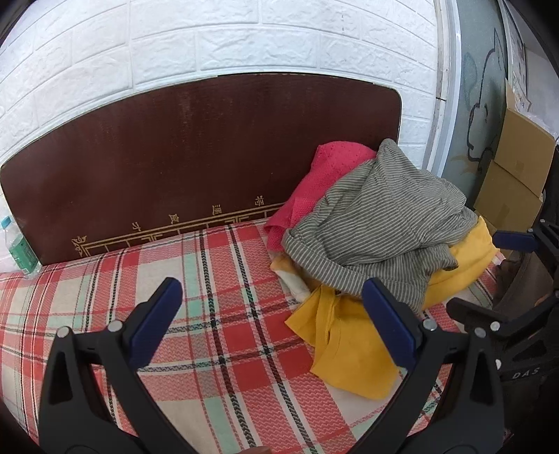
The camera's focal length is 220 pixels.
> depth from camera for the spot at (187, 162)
From the lens, the spot at (187, 162) is about 11.3 inches away.
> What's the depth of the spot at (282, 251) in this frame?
Looking through the camera, the spot at (282, 251) is about 11.2 inches away.
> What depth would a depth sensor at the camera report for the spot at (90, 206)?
The range from the camera to the spot at (90, 206) is 10.3 inches.
